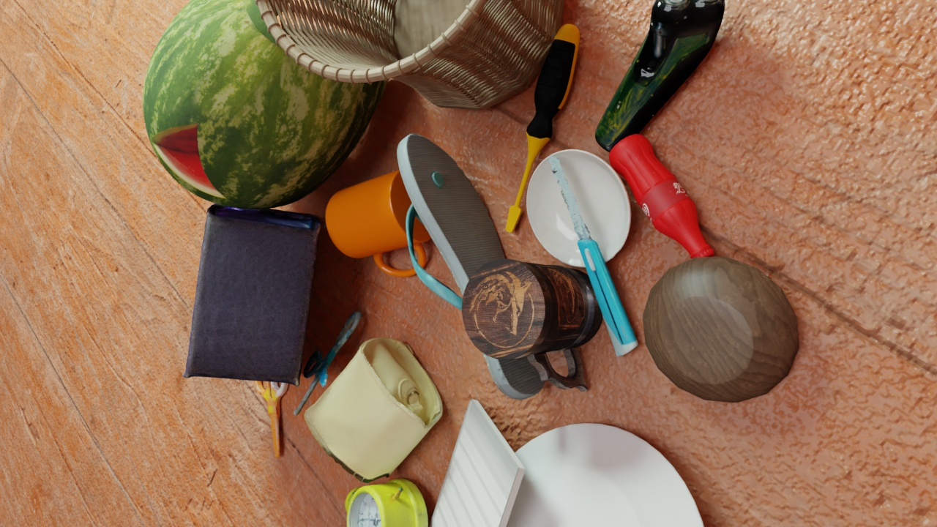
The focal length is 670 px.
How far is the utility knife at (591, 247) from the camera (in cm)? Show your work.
Edge pixels: (555, 155), (627, 353)
True size across the view ≈ 18.0 cm
Size in pixels = sqrt((627 - 555)^2 + (353 - 155)^2) = 211 px
Distance = focal length * true size / size in pixels = 670 * 18.0 / 211 = 57.2 cm
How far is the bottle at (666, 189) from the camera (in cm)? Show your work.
Edge pixels: (622, 139), (705, 256)
True size across the view ≈ 11.7 cm
Size in pixels = sqrt((705 - 622)^2 + (256 - 139)^2) = 143 px
Distance = focal length * true size / size in pixels = 670 * 11.7 / 143 = 54.8 cm
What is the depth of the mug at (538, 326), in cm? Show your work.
Edge pixels: (462, 320), (601, 320)
True size across the view ≈ 11.8 cm
Size in pixels = 601 - 462 = 139 px
Distance = focal length * true size / size in pixels = 670 * 11.8 / 139 = 56.9 cm
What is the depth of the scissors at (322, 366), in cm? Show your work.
Edge pixels: (352, 314), (298, 414)
True size across the view ≈ 13.0 cm
Size in pixels = sqrt((352 - 298)^2 + (414 - 314)^2) = 114 px
Distance = focal length * true size / size in pixels = 670 * 13.0 / 114 = 76.4 cm
